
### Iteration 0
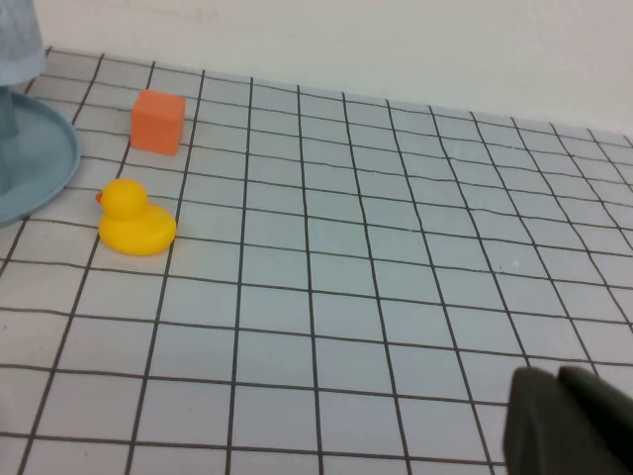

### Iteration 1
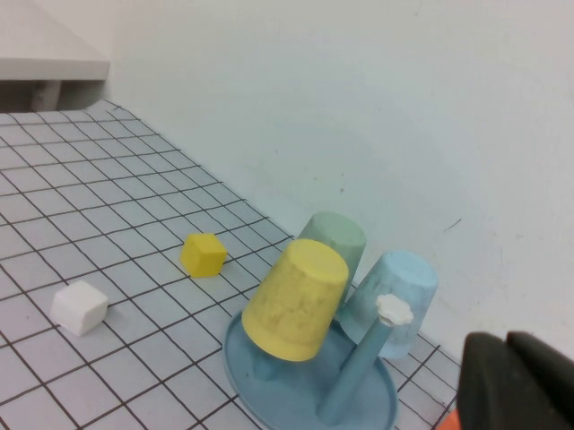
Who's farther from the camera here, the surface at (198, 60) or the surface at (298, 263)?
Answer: The surface at (198, 60)
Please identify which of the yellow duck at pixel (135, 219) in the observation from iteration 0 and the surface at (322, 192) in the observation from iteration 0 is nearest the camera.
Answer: The yellow duck at pixel (135, 219) in the observation from iteration 0
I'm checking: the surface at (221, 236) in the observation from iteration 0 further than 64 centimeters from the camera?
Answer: Nope
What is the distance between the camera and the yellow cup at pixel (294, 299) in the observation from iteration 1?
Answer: About 37 centimeters
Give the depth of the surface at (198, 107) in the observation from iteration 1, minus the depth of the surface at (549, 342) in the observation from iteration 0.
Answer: 33 centimeters
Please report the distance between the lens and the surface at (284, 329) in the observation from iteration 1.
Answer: About 38 centimeters
